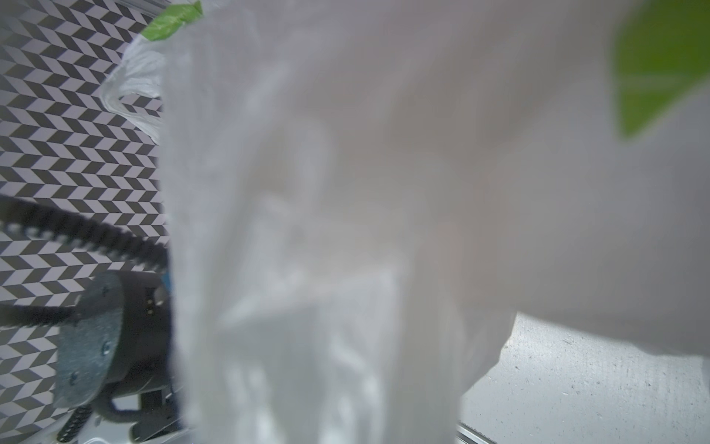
Input: what depth is pixel x=118, y=189 at
In inches, please.
Output: That's 21.8 in.
Input: Quick one: depth of pixel x=104, y=197? In inches, please.
Output: Roughly 21.1 in from the viewpoint.
Input: how far away is pixel x=503, y=409 from the camera in this shot
In inches, please.
Output: About 11.4 in from the camera.
Input: Could you estimate how far pixel x=645, y=390 is from the camera? In inches, please.
Output: 8.1 in or so.
Input: Which is at a greater distance from the camera, pixel x=566, y=388 or pixel x=126, y=183?
Output: Pixel x=126, y=183.
Input: How far away does pixel x=114, y=150 sit from the point where this was shot? In inches, please.
Output: Somewhere near 21.3 in.
